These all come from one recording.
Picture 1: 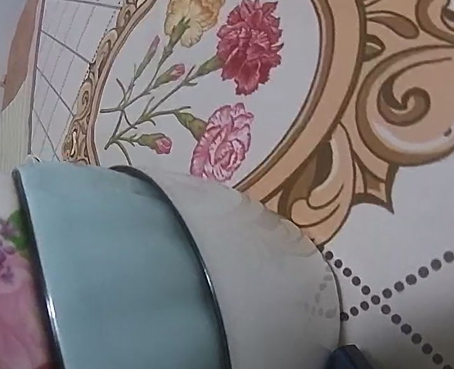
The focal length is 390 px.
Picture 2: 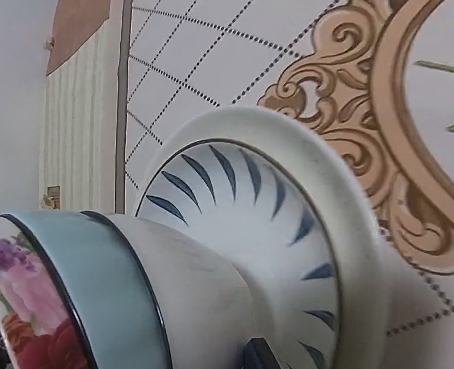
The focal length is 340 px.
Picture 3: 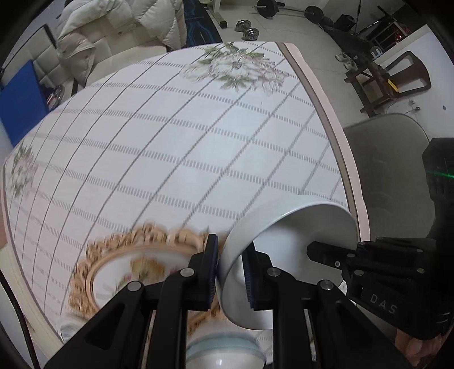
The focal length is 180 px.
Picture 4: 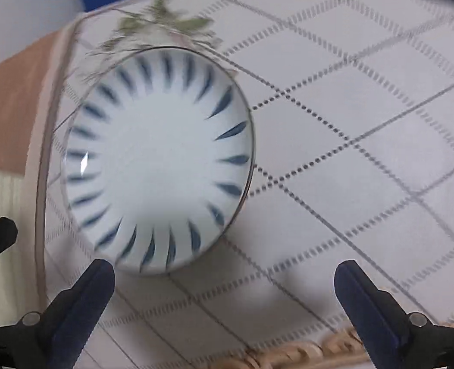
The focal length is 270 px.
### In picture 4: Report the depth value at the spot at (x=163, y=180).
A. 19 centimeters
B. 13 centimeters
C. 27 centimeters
A

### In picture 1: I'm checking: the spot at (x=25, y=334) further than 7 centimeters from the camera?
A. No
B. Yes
A

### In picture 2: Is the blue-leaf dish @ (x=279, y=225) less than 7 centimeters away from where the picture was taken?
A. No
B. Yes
A

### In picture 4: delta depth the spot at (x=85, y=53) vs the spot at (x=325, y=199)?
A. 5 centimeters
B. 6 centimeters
B

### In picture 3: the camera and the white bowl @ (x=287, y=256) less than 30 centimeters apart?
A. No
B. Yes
B

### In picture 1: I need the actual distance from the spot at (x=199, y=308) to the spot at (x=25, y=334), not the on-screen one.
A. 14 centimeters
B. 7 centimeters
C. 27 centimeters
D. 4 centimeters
D

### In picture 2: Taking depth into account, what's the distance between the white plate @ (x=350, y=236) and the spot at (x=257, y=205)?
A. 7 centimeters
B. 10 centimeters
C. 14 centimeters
A

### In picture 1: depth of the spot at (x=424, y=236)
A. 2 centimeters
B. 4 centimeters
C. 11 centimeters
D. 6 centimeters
C

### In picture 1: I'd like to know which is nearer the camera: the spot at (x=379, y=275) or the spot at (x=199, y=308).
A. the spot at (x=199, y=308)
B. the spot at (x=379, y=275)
A

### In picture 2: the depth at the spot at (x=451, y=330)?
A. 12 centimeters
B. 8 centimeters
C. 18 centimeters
A

